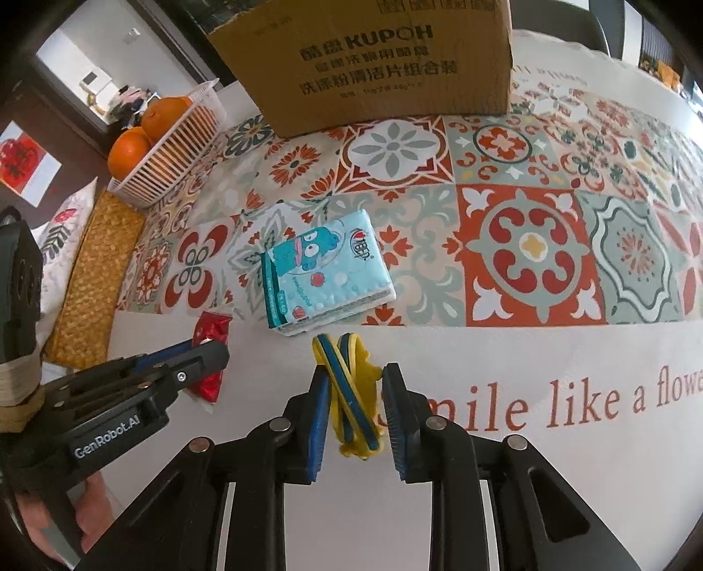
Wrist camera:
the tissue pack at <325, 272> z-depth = 0.140 metres
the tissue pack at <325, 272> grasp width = 0.069 metres
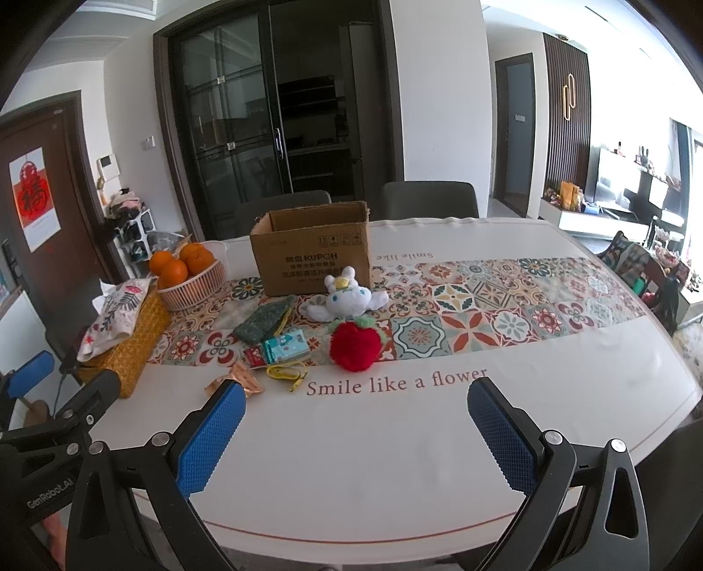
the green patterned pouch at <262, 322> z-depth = 0.473 metres
